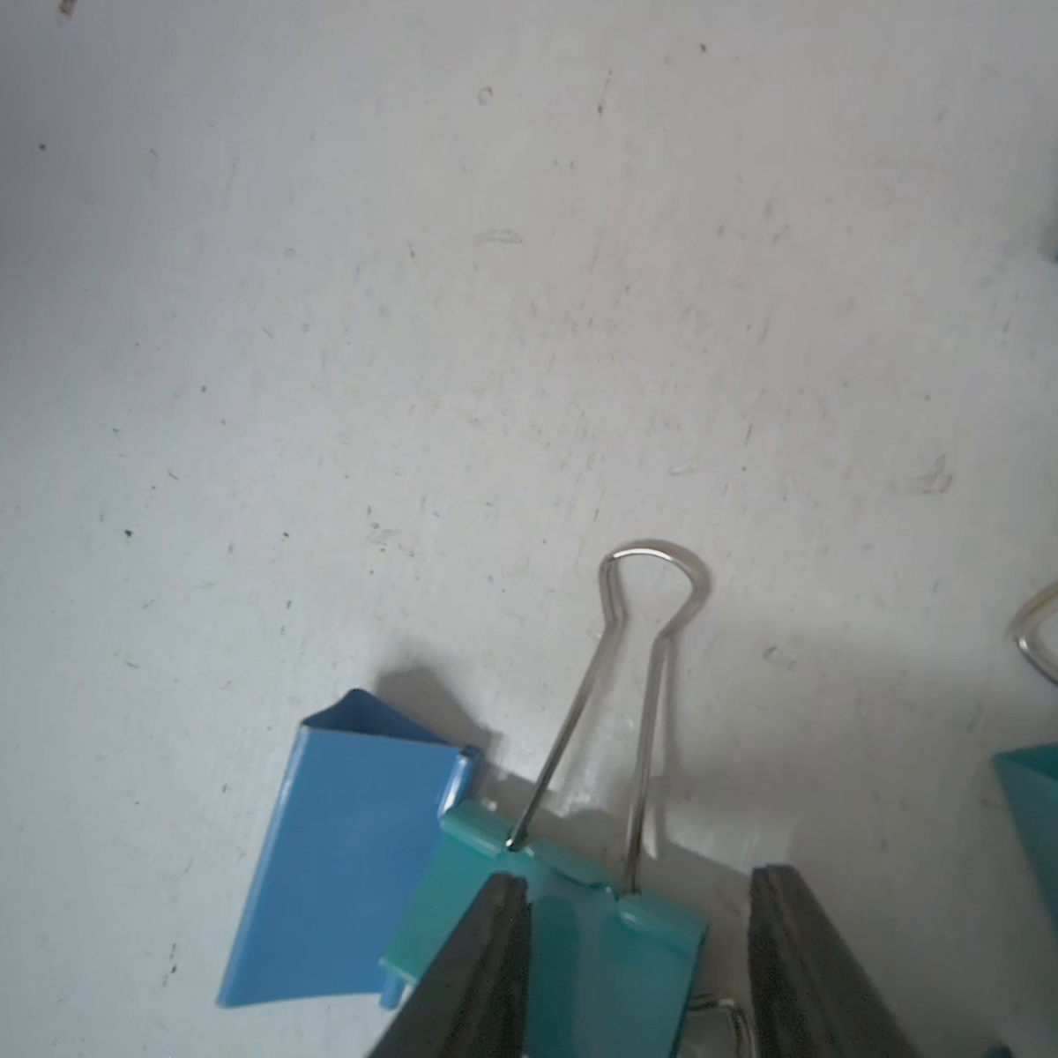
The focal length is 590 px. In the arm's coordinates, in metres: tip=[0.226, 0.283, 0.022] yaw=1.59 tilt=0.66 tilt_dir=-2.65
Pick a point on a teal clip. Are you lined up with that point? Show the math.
Teal clip: at (608, 944)
Going straight down, the gripper lands at: (613, 880)
Gap right in the picture ≈ 0.000 m
Gap up in the picture ≈ -0.007 m
Picture right, in the arm's axes = (cos(yaw), sin(yaw)) = (cos(1.59), sin(1.59)) = (-0.019, 1.000)
Picture up, in the arm's axes = (-sin(yaw), cos(yaw)) = (-1.000, -0.019)
Move = gap right × picture right + gap up × picture up = 0.000 × (-0.019, 1.000) + (-0.007) × (-1.000, -0.019) = (0.007, 0.000) m
New position = tip + move = (0.226, 0.283) + (0.007, 0.000) = (0.233, 0.283) m
Length of the move = √(0.007² + 0.000²) = 0.007 m
Lined up (within 0.02 m)? 0.007 < 0.02, so yes
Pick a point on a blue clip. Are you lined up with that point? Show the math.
Blue clip: at (343, 860)
Going straight down, the gripper lands at: (613, 880)
Gap right in the picture ≈ -0.046 m
Gap up in the picture ≈ 0.001 m
Picture right, in the arm's axes = (cos(yaw), sin(yaw)) = (cos(1.59), sin(1.59)) = (-0.019, 1.000)
Picture up, in the arm's axes = (-sin(yaw), cos(yaw)) = (-1.000, -0.019)
Move = gap right × picture right + gap up × picture up = -0.046 × (-0.019, 1.000) + 0.001 × (-1.000, -0.019) = (0.000, -0.046) m
New position = tip + move = (0.226, 0.283) + (0.000, -0.046) = (0.226, 0.237) m
Length of the move = √(0.000² + (-0.046)²) = 0.046 m
Lined up (within 0.02 m)? 0.046 ≥ 0.02, so no
